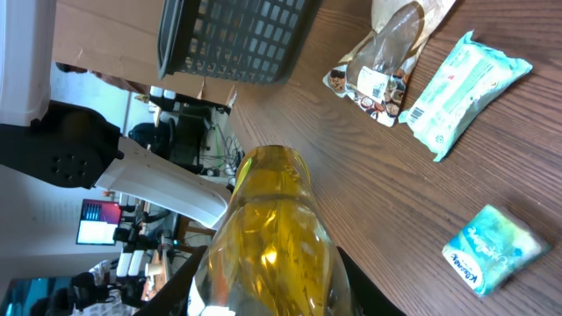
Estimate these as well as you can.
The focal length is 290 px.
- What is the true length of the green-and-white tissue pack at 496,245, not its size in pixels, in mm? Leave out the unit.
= 74
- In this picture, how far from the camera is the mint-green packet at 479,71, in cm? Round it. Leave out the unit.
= 29
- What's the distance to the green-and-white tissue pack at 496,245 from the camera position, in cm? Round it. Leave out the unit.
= 25
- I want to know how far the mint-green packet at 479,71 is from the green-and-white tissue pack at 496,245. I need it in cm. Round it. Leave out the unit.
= 17
